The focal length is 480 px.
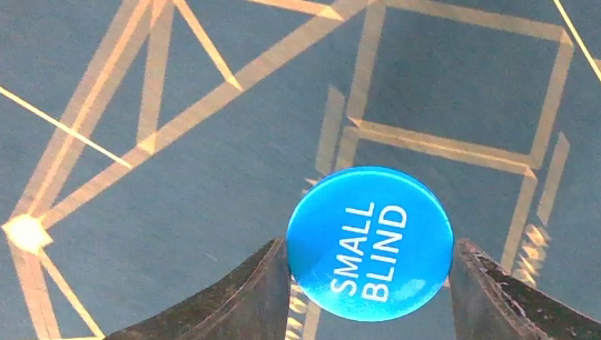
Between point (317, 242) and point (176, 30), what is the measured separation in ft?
0.505

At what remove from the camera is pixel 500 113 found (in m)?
0.215

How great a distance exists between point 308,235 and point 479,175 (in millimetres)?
115

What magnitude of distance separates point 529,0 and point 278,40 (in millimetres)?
117

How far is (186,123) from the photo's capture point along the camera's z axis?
254 mm

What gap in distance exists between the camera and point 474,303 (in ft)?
0.336

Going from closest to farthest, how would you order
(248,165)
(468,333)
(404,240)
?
(468,333)
(404,240)
(248,165)

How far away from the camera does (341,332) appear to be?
0.247 metres

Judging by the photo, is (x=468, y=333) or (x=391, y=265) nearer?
(x=468, y=333)

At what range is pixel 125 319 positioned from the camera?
0.277 m

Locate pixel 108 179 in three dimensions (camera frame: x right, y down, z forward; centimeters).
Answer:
(-9.9, 0.5, 26.8)

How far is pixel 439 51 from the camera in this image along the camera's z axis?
219 mm

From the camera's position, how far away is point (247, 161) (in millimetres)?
248

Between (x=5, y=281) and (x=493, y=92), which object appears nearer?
(x=493, y=92)

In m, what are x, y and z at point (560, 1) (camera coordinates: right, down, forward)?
(0.116, -0.076, 0.203)

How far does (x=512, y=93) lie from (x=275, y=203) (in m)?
0.127

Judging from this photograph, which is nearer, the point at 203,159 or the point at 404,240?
the point at 404,240

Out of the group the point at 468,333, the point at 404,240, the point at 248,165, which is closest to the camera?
the point at 468,333

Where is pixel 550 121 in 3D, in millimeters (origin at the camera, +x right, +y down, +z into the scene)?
(116, -23, 210)

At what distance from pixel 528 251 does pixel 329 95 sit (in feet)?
0.402

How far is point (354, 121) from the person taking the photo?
0.233 m

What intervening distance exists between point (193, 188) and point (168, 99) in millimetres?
46

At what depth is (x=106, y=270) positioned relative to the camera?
27.6 centimetres
